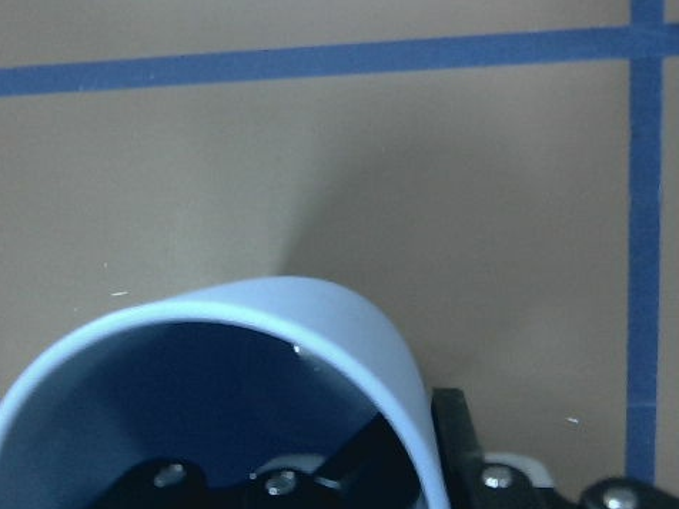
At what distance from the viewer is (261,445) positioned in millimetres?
219

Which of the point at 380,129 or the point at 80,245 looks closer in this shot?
the point at 380,129

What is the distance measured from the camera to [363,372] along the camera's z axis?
123mm

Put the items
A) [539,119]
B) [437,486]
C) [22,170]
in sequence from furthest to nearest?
1. [22,170]
2. [539,119]
3. [437,486]

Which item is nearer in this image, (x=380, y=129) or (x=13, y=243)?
(x=380, y=129)

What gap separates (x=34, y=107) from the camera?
0.236 m

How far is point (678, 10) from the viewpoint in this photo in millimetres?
196

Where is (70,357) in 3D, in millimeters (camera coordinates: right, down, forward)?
(-51, 20, 130)

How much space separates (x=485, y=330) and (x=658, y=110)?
0.285ft

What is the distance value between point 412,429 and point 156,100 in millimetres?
157

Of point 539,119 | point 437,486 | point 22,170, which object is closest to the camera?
point 437,486

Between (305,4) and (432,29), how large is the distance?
0.135 feet

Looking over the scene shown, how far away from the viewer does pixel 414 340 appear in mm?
223

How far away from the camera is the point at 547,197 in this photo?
210 mm

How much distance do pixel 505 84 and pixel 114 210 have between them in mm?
138

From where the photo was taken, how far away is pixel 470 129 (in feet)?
0.694

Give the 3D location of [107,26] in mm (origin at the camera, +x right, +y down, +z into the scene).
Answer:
(-77, -76, 227)

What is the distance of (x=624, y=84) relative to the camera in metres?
0.202

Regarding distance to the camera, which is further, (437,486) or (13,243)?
(13,243)

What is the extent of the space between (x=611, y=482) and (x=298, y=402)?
13.0 cm

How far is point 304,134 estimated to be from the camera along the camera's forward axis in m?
0.221

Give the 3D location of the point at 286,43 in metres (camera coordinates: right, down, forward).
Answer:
(-0.017, -0.068, 0.218)

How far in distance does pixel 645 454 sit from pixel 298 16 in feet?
0.601
